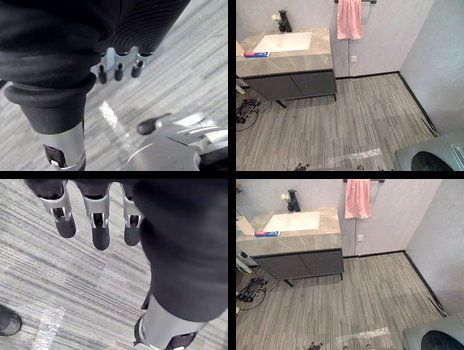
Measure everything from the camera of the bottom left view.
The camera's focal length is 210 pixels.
- Find the distance between pixel 128,179 and the camera. Roughly is fine. Write numbers in words.
- seventy-four millimetres
- depth check: pixel 182,317 vs pixel 29,252, which is farther
- pixel 29,252
- How far is pixel 34,255 from where the picture was taken? Roughly is fine. Write numbers in words.
- five hundred eighty-six millimetres
